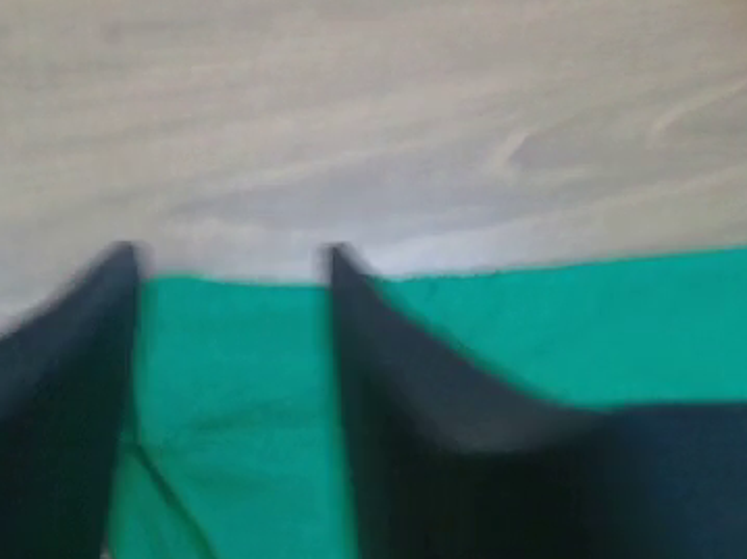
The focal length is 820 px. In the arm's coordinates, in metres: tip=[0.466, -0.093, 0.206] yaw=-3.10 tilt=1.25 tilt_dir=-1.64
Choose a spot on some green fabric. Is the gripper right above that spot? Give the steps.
Green fabric: pixel (232, 535)
Going straight down, the gripper lands at: (95, 374)
Offset right in the image ≈ 0.055 m
Offset up in the image ≈ -0.061 m
Image right, in the arm's axes = (cos(yaw), sin(yaw)) = (cos(-3.10), sin(-3.10)) = (-0.999, -0.042)
Image up, in the arm's axes = (-sin(yaw), cos(yaw)) = (0.042, -0.999)
Move = offset right · image right + offset up · image up = 0.055 · (-0.999, -0.042) + (-0.061) · (0.042, -0.999) = (-0.058, 0.059) m
New position = tip + move = (0.466, -0.093) + (-0.058, 0.059) = (0.408, -0.034) m
Distance to move = √((-0.058)² + 0.059²) = 0.083 m
Lined up (within 0.02 m)? 0.083 ≥ 0.02, so no
